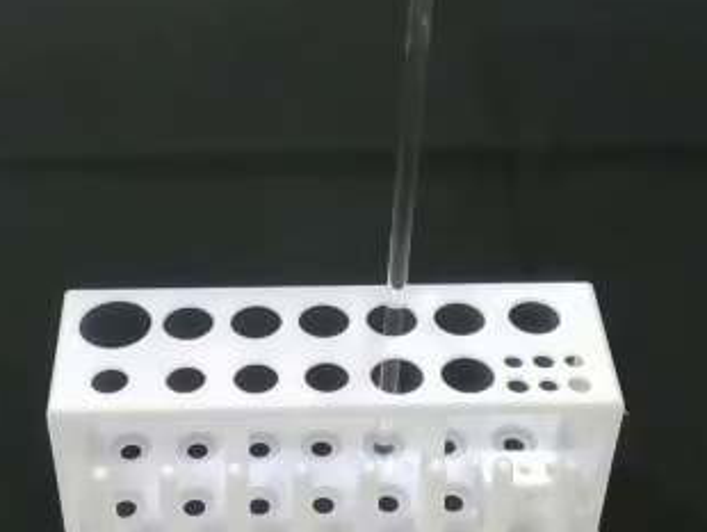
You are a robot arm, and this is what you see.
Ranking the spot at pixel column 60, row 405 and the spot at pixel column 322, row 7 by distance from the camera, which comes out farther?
spot at pixel column 322, row 7
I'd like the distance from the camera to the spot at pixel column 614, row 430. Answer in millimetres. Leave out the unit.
568
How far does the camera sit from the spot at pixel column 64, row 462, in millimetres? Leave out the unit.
566
